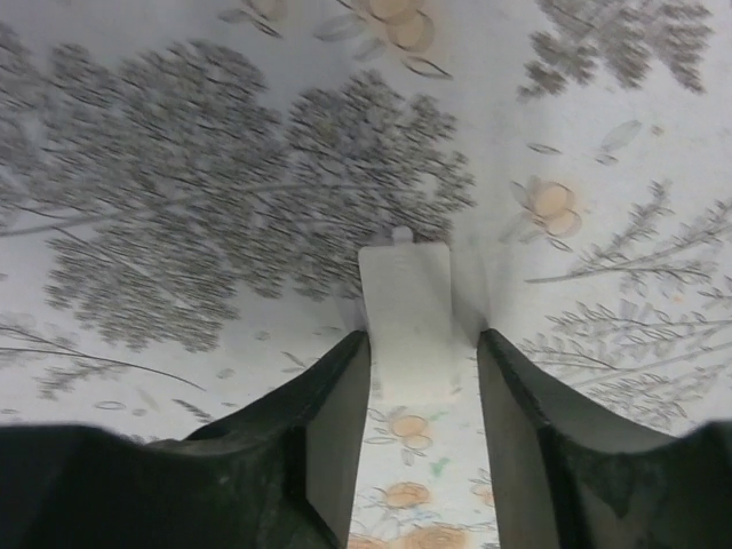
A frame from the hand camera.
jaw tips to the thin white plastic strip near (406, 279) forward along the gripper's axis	6 millimeters
